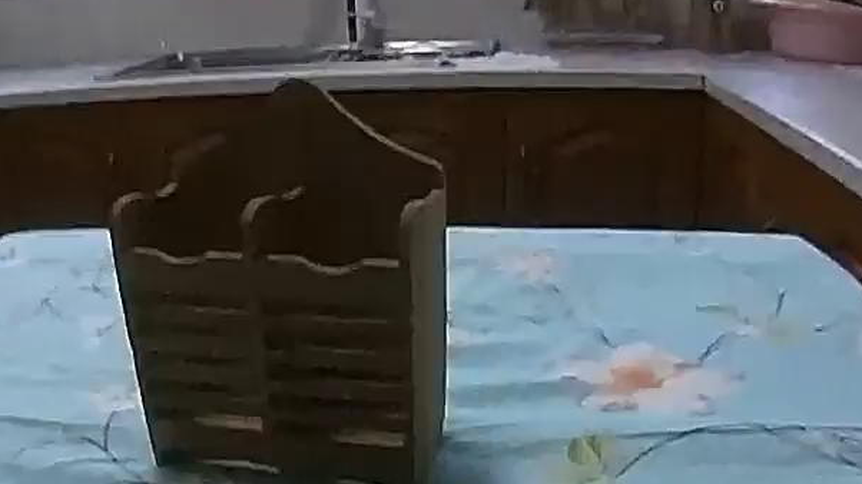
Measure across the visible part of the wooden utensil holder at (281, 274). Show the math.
Real size ≈ 19.2 cm
Edge pixels: (277, 472), (280, 87)
Apparent size = √((280 - 277)² + (472 - 87)²) = 385 px
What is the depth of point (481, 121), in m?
1.56
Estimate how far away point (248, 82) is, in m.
1.58
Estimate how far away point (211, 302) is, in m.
0.41
